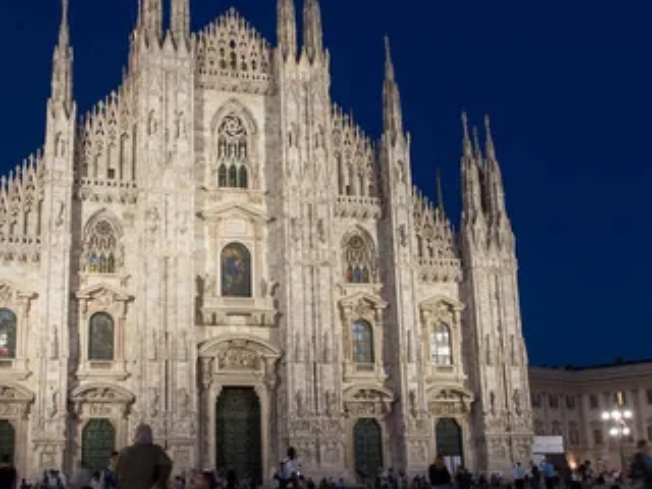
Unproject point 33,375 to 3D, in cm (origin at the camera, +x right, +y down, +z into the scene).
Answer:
(-1311, 588, 3739)

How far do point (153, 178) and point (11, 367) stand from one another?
11005 millimetres

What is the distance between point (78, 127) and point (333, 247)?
14.0 meters

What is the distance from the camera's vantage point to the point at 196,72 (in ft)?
145

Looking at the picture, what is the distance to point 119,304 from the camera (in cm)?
3979

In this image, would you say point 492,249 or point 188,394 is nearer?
point 188,394

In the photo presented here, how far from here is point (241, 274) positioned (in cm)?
4274

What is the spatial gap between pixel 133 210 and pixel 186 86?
6738 millimetres

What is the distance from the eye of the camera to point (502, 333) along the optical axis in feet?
150

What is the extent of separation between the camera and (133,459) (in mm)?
8318

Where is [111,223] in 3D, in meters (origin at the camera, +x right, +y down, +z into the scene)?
(-10.44, -1.06, 41.09)

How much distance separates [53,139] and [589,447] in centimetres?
5246

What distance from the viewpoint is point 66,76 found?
40950 millimetres

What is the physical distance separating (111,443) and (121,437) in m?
0.54

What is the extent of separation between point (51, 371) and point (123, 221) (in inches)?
328

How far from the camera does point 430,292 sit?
45720 mm

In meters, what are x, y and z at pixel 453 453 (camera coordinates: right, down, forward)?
(6.49, 10.72, 44.49)

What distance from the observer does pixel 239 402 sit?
41304 millimetres

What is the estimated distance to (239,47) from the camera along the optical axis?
46.0 metres
